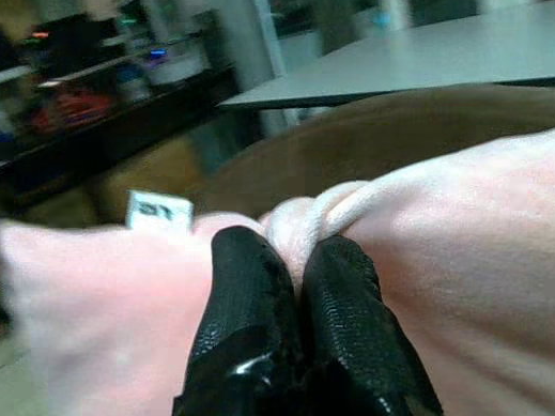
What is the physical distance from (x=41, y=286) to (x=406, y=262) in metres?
0.102

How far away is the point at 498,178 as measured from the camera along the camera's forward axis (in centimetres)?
9.8

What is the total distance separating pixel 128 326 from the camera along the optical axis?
4.56 inches

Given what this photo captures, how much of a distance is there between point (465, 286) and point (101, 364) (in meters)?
0.094

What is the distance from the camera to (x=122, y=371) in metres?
0.113

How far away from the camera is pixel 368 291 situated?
7.2 centimetres

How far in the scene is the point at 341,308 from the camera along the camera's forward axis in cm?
6.8

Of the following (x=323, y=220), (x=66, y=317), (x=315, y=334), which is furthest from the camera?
(x=66, y=317)

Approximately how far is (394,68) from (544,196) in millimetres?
866

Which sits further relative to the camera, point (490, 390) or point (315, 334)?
point (490, 390)

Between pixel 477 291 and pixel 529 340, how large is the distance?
15 mm

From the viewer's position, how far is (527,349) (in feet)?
0.310

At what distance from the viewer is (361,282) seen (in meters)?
0.074

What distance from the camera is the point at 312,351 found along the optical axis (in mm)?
67

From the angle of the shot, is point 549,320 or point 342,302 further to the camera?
point 549,320

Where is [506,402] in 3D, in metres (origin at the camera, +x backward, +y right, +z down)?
(-0.098, 0.050, 0.043)

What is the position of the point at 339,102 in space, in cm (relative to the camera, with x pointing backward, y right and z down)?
(-86.0, 12.1, -20.9)

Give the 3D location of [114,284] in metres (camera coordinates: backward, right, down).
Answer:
(-0.120, -0.046, 0.022)

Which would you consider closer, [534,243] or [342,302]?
[342,302]

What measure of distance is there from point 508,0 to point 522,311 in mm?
1237

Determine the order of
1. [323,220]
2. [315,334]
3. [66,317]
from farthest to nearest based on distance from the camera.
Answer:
[66,317] > [323,220] > [315,334]

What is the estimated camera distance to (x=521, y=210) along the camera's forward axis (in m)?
0.093

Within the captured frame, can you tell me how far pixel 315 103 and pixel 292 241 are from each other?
84.2 cm
